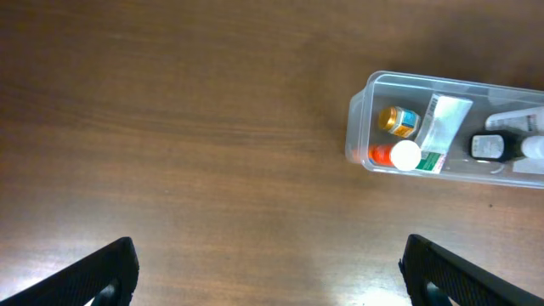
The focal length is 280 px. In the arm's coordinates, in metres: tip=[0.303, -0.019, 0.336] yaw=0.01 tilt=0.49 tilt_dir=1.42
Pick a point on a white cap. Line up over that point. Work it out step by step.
White cap: pixel (405, 155)
Where the gripper would land: (253, 179)
Error right in the image ≈ 0.171 m
Error up in the image ≈ 0.038 m
Image right, in the arm's axes = (cos(yaw), sin(yaw)) = (cos(0.01), sin(0.01)) = (1.000, 0.010)
Image up, in the arm's axes = (-sin(yaw), cos(yaw)) = (-0.010, 1.000)
Move = error right × image right + error up × image up = 0.171 × (1.000, 0.010) + 0.038 × (-0.010, 1.000) = (0.171, 0.040) m
New position = tip + move = (0.303, -0.019) + (0.171, 0.040) = (0.474, 0.021) m
Length of the move = √(0.171² + 0.040²) = 0.176 m
Lined up before the move (within 0.02 m)? 0.176 ≥ 0.02, so no
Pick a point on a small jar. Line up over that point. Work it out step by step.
Small jar: pixel (399, 119)
Where the gripper would land: (253, 179)
Error right in the image ≈ 0.218 m
Error up in the image ≈ 0.095 m
Image right, in the arm's axes = (cos(yaw), sin(yaw)) = (cos(0.01), sin(0.01)) = (1.000, 0.010)
Image up, in the arm's axes = (-sin(yaw), cos(yaw)) = (-0.010, 1.000)
Move = error right × image right + error up × image up = 0.218 × (1.000, 0.010) + 0.095 × (-0.010, 1.000) = (0.217, 0.097) m
New position = tip + move = (0.303, -0.019) + (0.217, 0.097) = (0.520, 0.078) m
Length of the move = √(0.217² + 0.097²) = 0.238 m
Lined up before the move (within 0.02 m)? 0.238 ≥ 0.02, so no
